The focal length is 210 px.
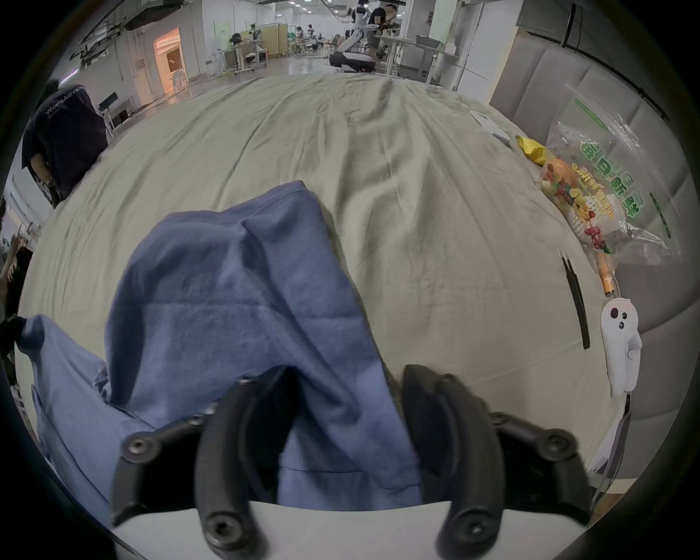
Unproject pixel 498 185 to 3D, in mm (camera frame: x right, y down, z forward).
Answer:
(177, -114, 190)

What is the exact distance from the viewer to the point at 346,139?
19.3 centimetres

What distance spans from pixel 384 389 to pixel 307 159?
0.642 ft

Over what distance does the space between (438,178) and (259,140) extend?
0.658 ft

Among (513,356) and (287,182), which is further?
(287,182)

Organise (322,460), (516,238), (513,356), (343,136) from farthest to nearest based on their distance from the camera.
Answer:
(343,136) > (516,238) > (513,356) > (322,460)

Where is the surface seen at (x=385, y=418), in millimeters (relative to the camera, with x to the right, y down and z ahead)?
(18, 73, 93)

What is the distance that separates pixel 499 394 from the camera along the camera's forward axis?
0.099m

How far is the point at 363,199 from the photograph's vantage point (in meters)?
0.153

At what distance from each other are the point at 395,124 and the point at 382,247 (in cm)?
21.4

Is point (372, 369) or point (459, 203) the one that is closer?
point (372, 369)

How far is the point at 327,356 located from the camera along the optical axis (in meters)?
0.112

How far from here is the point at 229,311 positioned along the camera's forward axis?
0.117m

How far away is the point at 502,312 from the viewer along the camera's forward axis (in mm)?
123

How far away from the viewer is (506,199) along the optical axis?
0.589 ft

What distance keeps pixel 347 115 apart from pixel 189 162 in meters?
0.214

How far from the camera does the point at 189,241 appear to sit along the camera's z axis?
0.123m

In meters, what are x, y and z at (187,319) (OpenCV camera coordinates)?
(-0.110, 0.026, 0.111)

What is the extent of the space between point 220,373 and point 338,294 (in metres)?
0.088

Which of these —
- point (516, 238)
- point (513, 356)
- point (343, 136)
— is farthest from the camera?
point (343, 136)

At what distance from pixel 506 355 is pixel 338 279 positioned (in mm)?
126

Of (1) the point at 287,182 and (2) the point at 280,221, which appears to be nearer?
(2) the point at 280,221

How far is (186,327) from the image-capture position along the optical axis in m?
0.108
